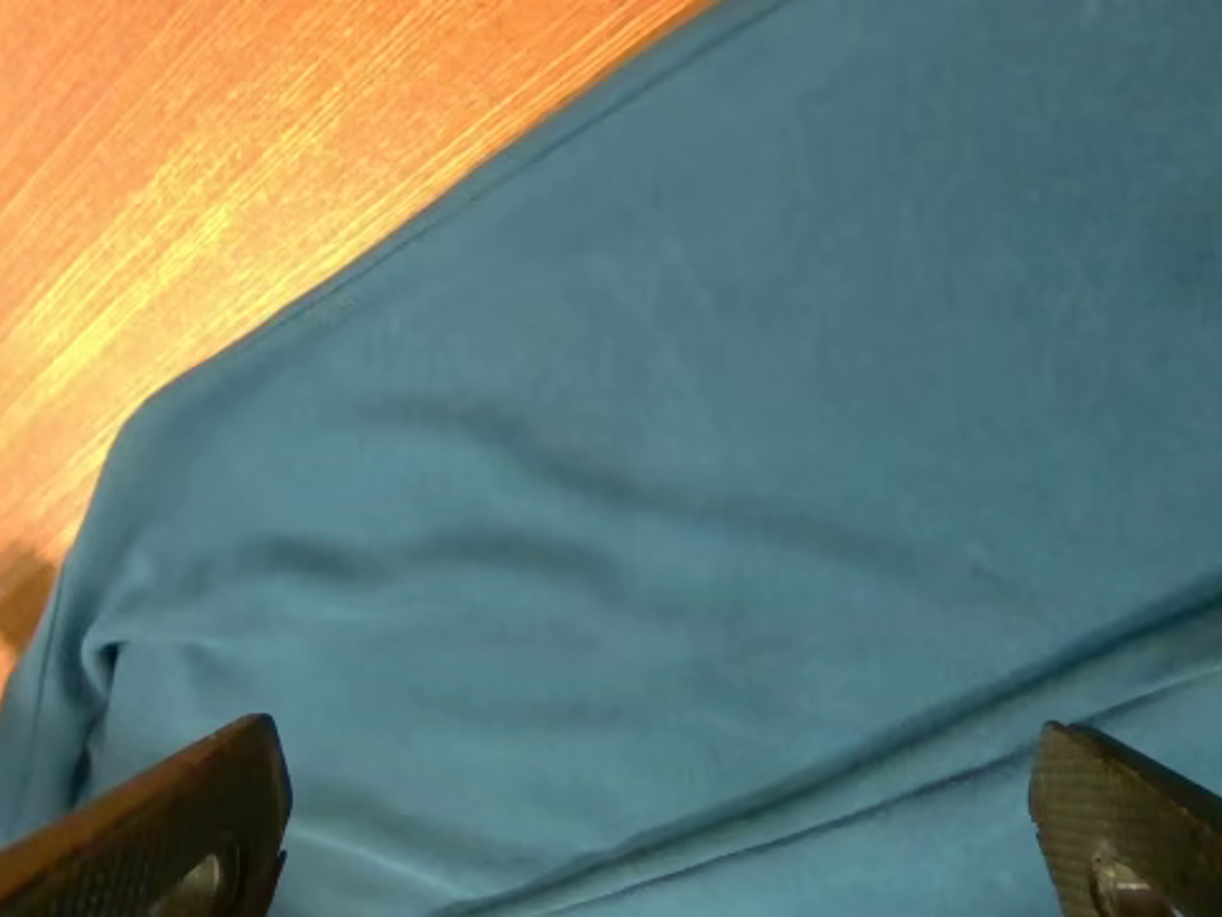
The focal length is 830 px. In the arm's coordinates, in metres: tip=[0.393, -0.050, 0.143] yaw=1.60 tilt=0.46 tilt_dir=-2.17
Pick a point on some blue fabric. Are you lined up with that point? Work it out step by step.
Blue fabric: pixel (892, 416)
Where the gripper would land: (880, 497)
Gap right in the image: about 0.003 m
Gap up in the image: about 0.023 m
Image right, in the arm's axes = (cos(yaw), sin(yaw)) = (cos(1.60), sin(1.60)) = (-0.029, 1.000)
Image up, in the arm's axes = (-sin(yaw), cos(yaw)) = (-1.000, -0.029)
Move = gap right * image right + gap up * image up = 0.003 * (-0.029, 1.000) + 0.023 * (-1.000, -0.029) = (-0.023, 0.002) m
New position = tip + move = (0.393, -0.050) + (-0.023, 0.002) = (0.370, -0.048) m
Distance to move = sqrt((-0.023)^2 + 0.002^2) = 0.023 m
Lined up (within 0.02 m)? 0.023 >= 0.02, so no
